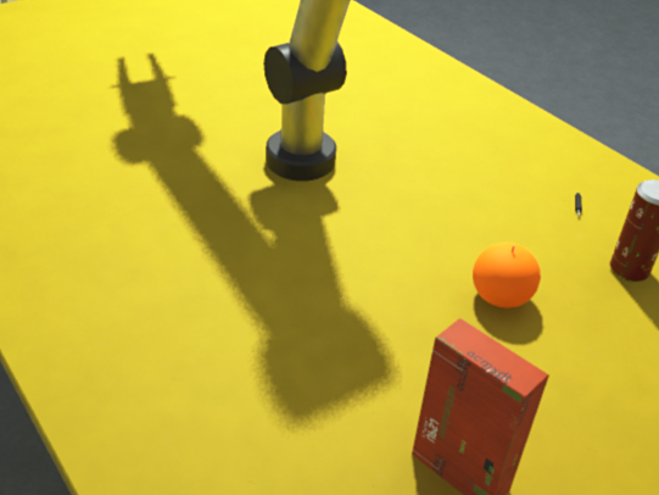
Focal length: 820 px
So is pixel <415, 422> further from the camera than 1900 millimeters, would you say? no
What's the camera depth reading for the can located at <644, 229>, in millimetres? Answer in a sentence. The picture puts the can located at <644, 229> at a depth of 1059 millimeters.
Hey, which is nearer the camera, the box located at <476, 412> or pixel <330, 89>? Answer in a sentence. Comparing the box located at <476, 412> with pixel <330, 89>, the nearer to the camera is the box located at <476, 412>.
distance camera pixel <612, 263>
(Unit: millimetres) Tell me briefly. The distance from the camera to pixel <612, 263> is 1125 millimeters.
Quick one: depth of pixel <269, 140>, in millimetres? Tell me briefly. Pixel <269, 140> is at a depth of 1271 millimeters.
What's the spatial distance between the can located at <644, 229> and the box located at <476, 412>, in millimetres? Answer in a sentence. A string stretched from the can located at <644, 229> to the box located at <476, 412> would measure 430 millimeters.
Estimate the camera's range to pixel <303, 126>. (Unit: millimetres) Tell me briefly. From the lens, pixel <303, 126> is about 1213 millimeters away.
Could you estimate how far pixel <291, 103> is from the camera, in millimetres? Tell me briefly. The scene depth at pixel <291, 103> is 1194 millimeters.
